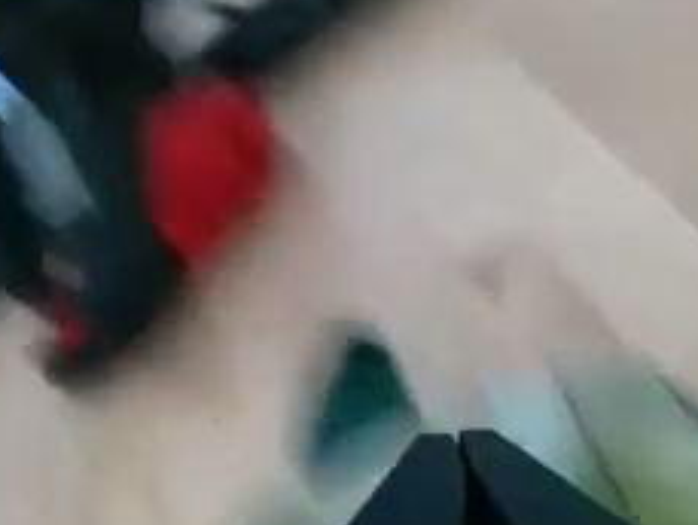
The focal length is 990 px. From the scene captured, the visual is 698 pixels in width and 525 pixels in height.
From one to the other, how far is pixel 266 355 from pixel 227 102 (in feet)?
0.44

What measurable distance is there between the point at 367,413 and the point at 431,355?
34 millimetres

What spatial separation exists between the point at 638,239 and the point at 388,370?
0.355 ft

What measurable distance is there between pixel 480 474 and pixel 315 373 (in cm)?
32.1

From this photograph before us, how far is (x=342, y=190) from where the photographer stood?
473 millimetres

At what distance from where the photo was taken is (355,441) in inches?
14.91

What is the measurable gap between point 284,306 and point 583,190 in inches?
5.54

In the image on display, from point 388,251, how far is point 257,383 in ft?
0.26

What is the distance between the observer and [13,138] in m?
0.31

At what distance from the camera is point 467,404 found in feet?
1.19

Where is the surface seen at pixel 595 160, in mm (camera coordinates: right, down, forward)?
(100, -41, 403)

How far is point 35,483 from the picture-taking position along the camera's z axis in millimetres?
459

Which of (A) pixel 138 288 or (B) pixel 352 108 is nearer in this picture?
(A) pixel 138 288

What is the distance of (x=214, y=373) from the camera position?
0.44 meters

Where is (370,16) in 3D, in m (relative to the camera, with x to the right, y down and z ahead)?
(0.012, -0.136, 0.552)

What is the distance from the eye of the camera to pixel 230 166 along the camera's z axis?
47.6cm

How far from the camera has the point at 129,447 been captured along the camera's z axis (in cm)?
44.0

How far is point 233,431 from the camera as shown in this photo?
0.41 metres

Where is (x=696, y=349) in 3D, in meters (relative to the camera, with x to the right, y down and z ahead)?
(0.116, 0.029, 0.328)
